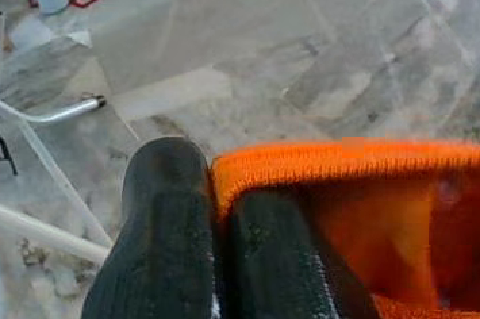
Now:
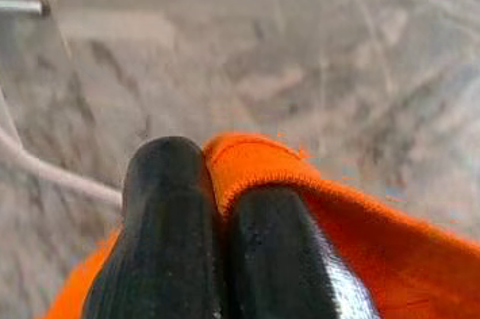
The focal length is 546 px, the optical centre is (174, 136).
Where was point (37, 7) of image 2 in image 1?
[93, 103]
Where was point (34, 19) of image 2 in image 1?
[94, 115]
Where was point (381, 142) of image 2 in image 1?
[479, 119]
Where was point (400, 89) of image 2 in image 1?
[479, 54]
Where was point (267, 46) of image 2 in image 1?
[323, 60]
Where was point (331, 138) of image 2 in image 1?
[422, 132]
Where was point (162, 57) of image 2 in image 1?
[225, 109]
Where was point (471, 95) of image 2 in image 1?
out of view
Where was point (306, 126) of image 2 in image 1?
[391, 128]
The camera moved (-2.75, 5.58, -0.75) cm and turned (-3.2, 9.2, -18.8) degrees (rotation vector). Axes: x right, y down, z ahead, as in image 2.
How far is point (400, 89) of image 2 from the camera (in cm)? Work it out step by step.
In image 1: (479, 54)
Lens distortion: small
With the camera's turn undone = (479, 54) rotated by (3.2, -9.2, 18.8) degrees = (389, 113)
Shift in y = 113 - 89 = 24 px
Pixels from centre = 113 - 136 = -23 px
Depth = (focal length · move down - pixels from centre · move ahead) / shift = (546 · 5.58 - (-23) · (-0.75)) / 24 = (3046.68 - 17.25) / 24 = 3029.43 / 24 = 126.2 cm
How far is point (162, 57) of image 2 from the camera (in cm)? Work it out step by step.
In image 1: (225, 109)
Lens distortion: small
With the camera's turn undone = (225, 109) rotated by (3.2, -9.2, 18.8) degrees = (150, 83)
Shift in y = 83 - 57 = 26 px
Pixels from centre = 83 - 136 = -53 px
Depth = (focal length · move down - pixels from centre · move ahead) / shift = (546 · 5.58 - (-53) · (-0.75)) / 26 = (3046.68 - 39.75) / 26 = 3006.93 / 26 = 115.7 cm
